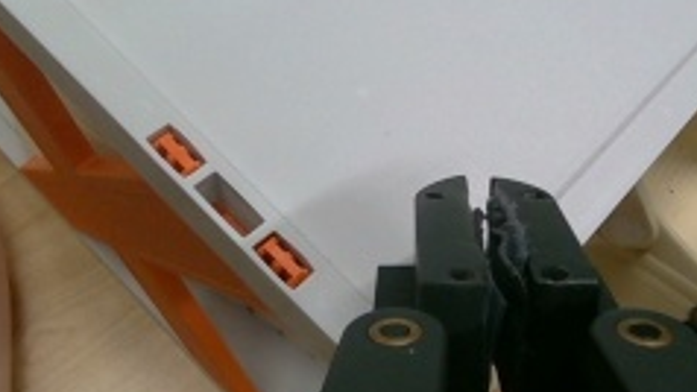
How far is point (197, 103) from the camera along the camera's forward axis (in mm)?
117

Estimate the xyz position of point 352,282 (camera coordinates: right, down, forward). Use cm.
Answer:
(0.1, 1.3, 9.2)

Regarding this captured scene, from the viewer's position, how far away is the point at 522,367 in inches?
3.17

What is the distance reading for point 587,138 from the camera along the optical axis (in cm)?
13.1

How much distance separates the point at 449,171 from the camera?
110mm

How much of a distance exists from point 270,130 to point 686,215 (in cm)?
17.4

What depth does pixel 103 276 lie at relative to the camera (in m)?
0.275

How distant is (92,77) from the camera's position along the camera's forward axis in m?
0.110

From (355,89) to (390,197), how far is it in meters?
0.031

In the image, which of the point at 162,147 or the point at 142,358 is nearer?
the point at 162,147

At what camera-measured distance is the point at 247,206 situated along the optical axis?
0.347ft

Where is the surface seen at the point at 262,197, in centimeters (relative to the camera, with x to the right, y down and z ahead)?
(-1.4, 0.0, 10.6)

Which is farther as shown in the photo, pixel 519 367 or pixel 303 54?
pixel 303 54

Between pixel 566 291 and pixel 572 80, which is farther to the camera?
pixel 572 80

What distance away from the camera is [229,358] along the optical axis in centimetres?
22.5

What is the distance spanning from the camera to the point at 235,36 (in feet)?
0.410

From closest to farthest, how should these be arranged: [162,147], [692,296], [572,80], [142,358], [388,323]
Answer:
[388,323]
[162,147]
[572,80]
[692,296]
[142,358]

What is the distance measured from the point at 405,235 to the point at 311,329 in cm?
2.0

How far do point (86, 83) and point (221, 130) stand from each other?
22 millimetres

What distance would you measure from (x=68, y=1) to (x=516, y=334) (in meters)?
0.095

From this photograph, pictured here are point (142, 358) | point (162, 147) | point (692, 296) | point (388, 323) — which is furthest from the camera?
point (142, 358)

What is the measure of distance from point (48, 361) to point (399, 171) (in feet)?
0.673

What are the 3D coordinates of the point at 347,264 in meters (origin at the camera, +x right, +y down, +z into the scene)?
(0.000, 0.010, 0.096)
